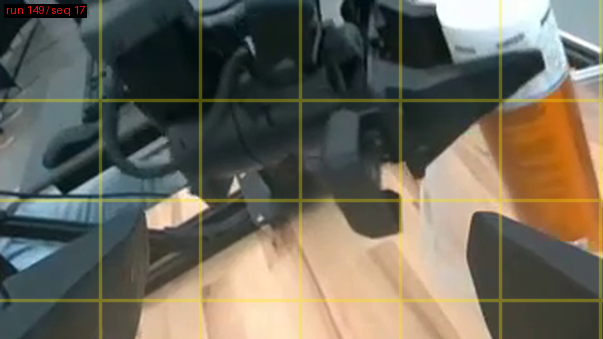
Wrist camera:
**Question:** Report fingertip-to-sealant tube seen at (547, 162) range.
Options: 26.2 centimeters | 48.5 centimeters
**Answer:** 26.2 centimeters

